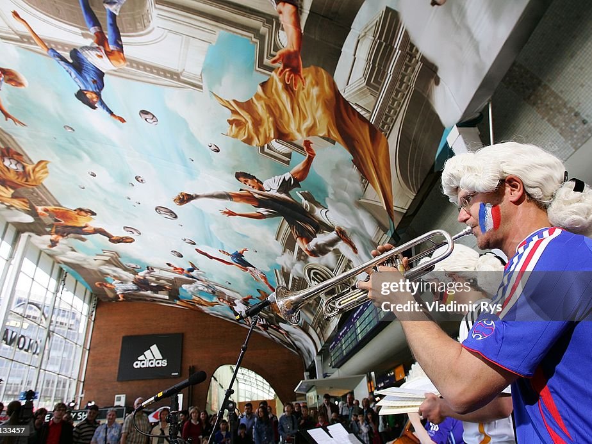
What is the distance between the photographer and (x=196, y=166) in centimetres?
775

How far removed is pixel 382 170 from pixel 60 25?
4.59 m

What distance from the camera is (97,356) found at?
61.5ft

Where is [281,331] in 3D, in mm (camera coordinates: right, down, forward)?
(-571, 4388, 17069)

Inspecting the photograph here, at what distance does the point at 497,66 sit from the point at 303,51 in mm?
2172

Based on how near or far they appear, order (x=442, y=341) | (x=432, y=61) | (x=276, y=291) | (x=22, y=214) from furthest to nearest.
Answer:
(x=22, y=214)
(x=432, y=61)
(x=276, y=291)
(x=442, y=341)

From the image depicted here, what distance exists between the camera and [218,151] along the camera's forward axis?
22.9 ft

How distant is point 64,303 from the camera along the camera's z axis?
1701cm

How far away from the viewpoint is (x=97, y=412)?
8525 mm

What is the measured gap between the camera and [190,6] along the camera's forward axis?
4918 millimetres

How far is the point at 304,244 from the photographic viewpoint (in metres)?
8.80

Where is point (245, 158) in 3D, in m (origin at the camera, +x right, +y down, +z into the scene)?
(-0.82, -1.03, 6.92)

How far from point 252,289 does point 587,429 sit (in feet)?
42.1

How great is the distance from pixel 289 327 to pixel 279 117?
451 inches

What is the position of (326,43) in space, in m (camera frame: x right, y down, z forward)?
(0.32, -1.85, 4.39)

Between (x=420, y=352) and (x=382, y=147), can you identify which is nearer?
(x=420, y=352)

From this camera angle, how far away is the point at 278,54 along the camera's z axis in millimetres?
4789

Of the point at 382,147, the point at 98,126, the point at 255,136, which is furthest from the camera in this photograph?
the point at 98,126

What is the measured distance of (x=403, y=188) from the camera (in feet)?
16.8

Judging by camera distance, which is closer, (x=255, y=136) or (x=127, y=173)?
(x=255, y=136)

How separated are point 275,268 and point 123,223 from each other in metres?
4.47

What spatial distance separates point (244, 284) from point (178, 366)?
303 inches

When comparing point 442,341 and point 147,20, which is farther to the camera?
point 147,20
